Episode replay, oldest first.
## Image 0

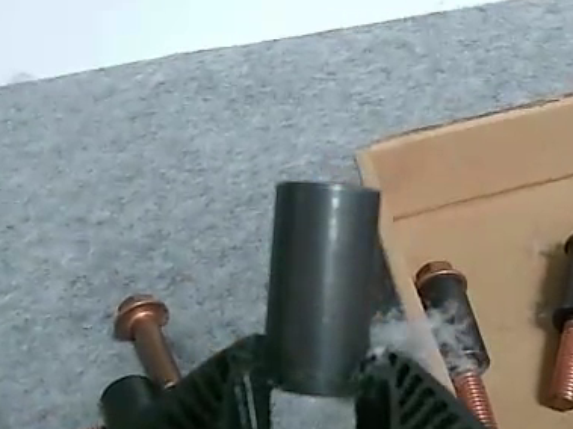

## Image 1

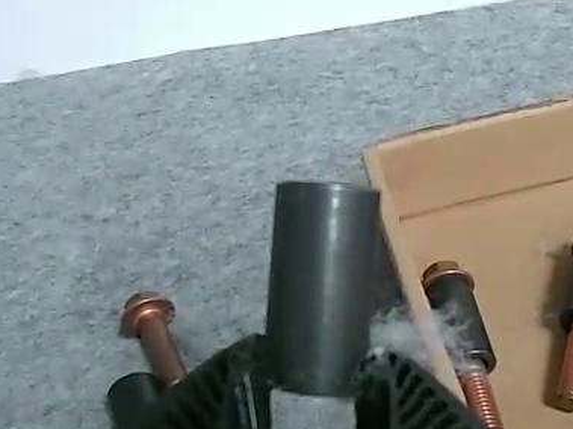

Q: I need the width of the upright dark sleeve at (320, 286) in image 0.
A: 0.019m.
